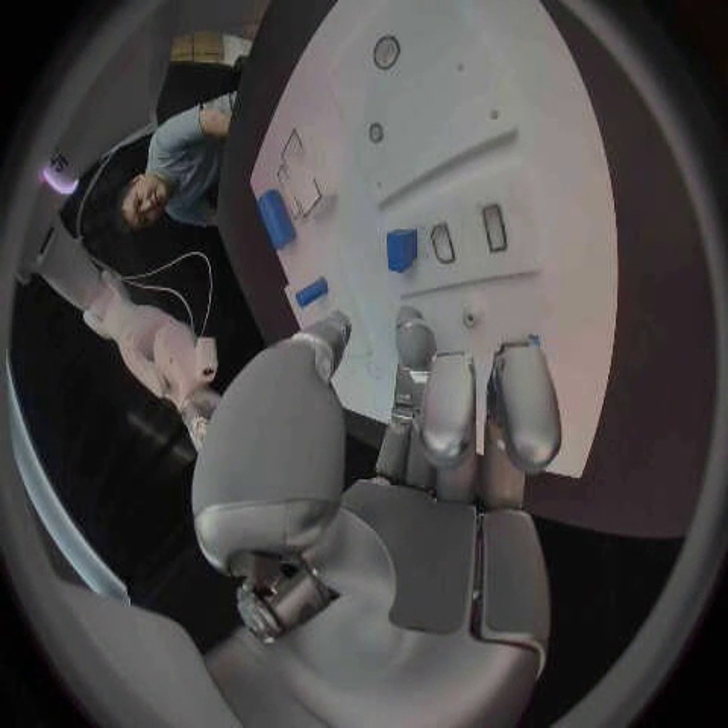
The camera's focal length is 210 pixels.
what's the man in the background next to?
the table with the white board
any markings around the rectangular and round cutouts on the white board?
Yes, the cutouts show up as dark outlines against the pale board.
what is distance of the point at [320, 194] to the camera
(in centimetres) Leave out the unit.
16.7
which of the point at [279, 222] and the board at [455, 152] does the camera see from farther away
point at [279, 222]
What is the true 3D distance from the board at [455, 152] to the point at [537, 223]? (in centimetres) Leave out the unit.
6.0
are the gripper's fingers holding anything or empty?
they look empty
